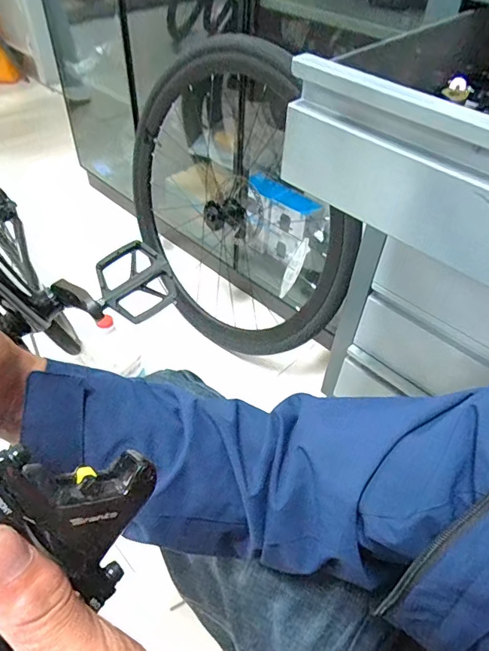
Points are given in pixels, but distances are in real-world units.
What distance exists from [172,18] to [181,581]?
252.1 cm

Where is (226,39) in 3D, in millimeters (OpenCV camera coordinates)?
(-34, -534, 852)

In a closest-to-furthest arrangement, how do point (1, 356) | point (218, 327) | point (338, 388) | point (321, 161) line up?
1. point (1, 356)
2. point (321, 161)
3. point (338, 388)
4. point (218, 327)

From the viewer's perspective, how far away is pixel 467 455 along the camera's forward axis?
259mm

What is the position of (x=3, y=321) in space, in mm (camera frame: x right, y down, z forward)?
(-354, -6, 671)

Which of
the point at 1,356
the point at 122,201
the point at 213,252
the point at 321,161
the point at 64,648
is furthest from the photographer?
the point at 122,201

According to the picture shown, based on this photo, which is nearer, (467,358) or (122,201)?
(467,358)

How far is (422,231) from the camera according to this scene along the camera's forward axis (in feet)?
1.19

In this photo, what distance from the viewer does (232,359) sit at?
117.1 centimetres

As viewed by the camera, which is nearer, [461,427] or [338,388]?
[461,427]

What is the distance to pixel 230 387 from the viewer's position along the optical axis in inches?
46.59

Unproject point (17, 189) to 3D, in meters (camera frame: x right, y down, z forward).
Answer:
(-0.876, -0.527, 1.766)

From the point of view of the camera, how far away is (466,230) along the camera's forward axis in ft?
1.11

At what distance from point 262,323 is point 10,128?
55.86 inches

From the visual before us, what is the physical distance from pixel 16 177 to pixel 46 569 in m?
1.93

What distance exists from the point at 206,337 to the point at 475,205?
92.0 centimetres

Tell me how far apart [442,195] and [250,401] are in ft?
2.96

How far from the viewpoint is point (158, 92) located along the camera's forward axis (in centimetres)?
99.9

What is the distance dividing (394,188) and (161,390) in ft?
0.81

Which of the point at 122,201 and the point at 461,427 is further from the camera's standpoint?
the point at 122,201

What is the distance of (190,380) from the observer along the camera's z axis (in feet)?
1.60

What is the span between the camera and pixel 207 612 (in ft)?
1.47

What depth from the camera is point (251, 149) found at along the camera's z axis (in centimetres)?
110.3
